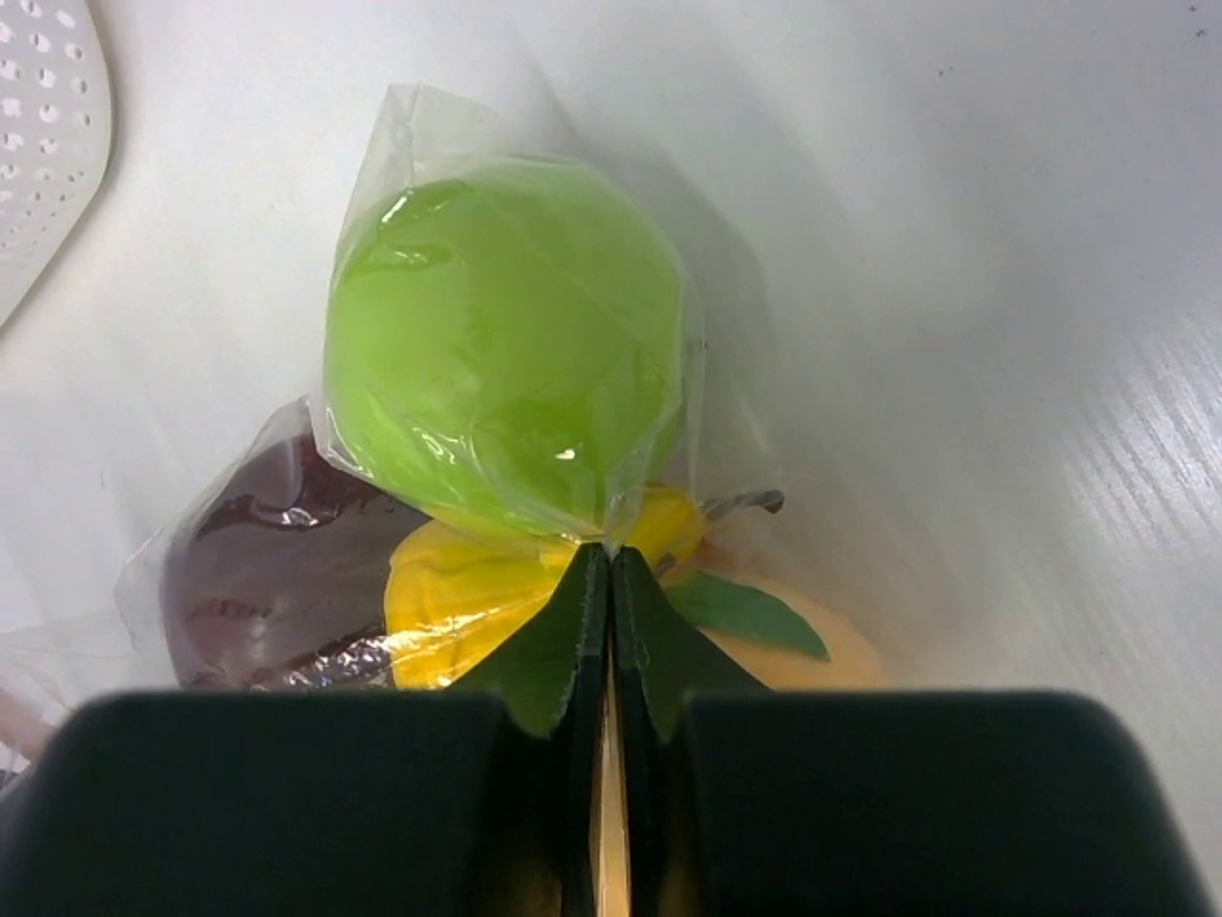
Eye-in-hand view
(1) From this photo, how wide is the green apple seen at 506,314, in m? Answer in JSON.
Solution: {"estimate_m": 0.073}
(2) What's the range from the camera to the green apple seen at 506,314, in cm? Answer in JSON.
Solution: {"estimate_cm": 14.4}
